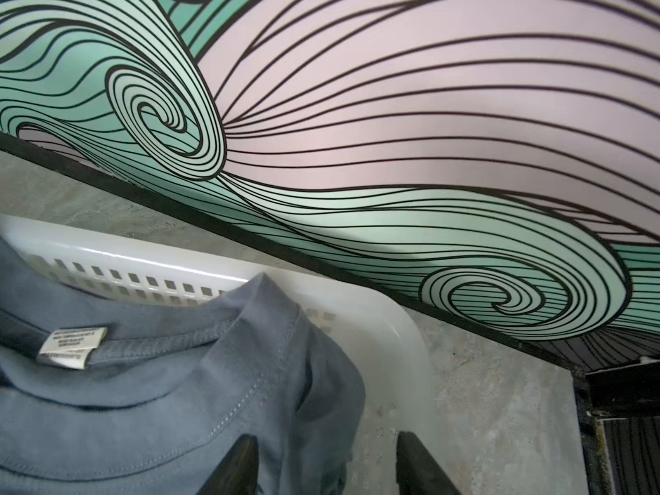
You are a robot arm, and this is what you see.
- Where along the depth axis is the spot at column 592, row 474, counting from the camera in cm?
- 26.1 centimeters
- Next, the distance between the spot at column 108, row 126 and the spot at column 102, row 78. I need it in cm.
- 5.6 centimeters
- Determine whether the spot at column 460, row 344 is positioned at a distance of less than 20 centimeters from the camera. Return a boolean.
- false
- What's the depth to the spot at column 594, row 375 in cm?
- 29.9 centimeters
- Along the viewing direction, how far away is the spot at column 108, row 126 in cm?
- 26.1 centimeters
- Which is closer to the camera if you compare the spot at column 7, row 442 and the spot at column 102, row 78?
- the spot at column 7, row 442
